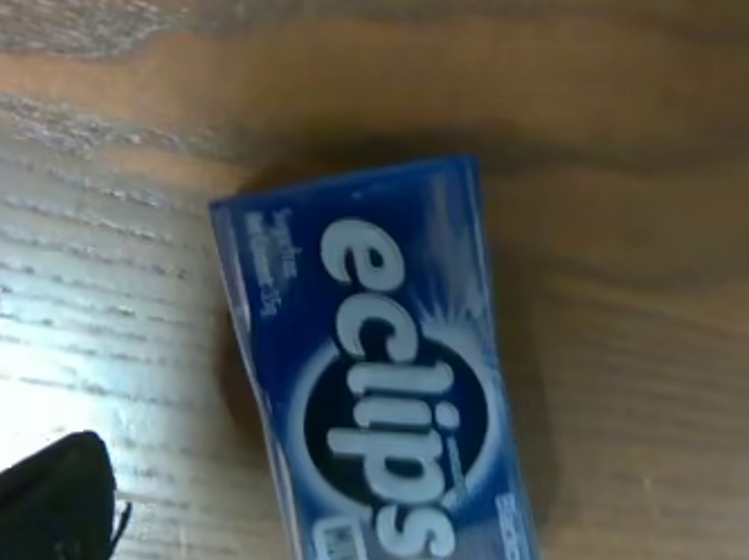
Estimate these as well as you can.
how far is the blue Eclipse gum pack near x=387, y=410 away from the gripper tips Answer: Approximately 1.5 cm.
